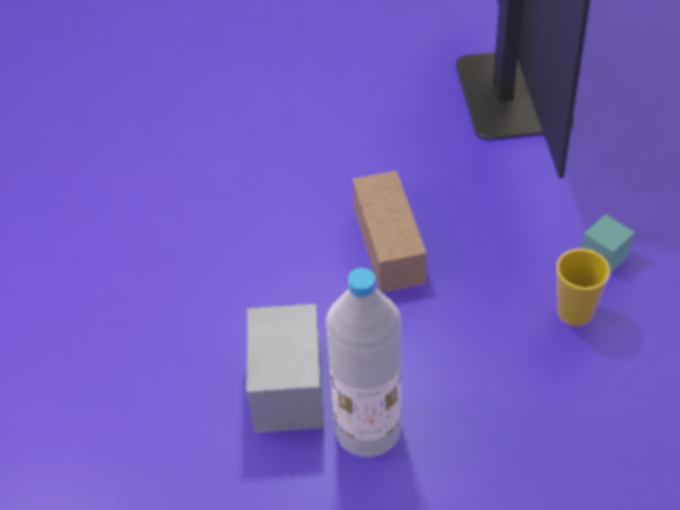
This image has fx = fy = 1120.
Operator: Is the box at <285, 369> nearer the camera than the monitor at <528, 2> is? Reply YES or NO.
Robot: YES
Operator: Is the point at <475, 60> nearer the camera than the cube at <609, 241> is? Reply YES or NO.
Robot: NO
Operator: Is the cup at <583, 274> nearer the camera than the point at <384, 136> is? Reply YES or NO.
Robot: YES
Operator: Is the point at <396, 337> nearer the camera than the point at <238, 5> is? Reply YES or NO.
Robot: YES
Operator: Is the point at <422, 302> nearer the camera than the point at <381, 305> is? Reply YES or NO.
Robot: NO
Operator: Need depth of the point at <508, 43> from the camera. Report lengths in feet.
Robot: 5.9
Operator: Estimate, in the real 3D scene, the distance from the point at <422, 302> to the monitor at <528, 2>. Report lengths in feet.
Robot: 1.6
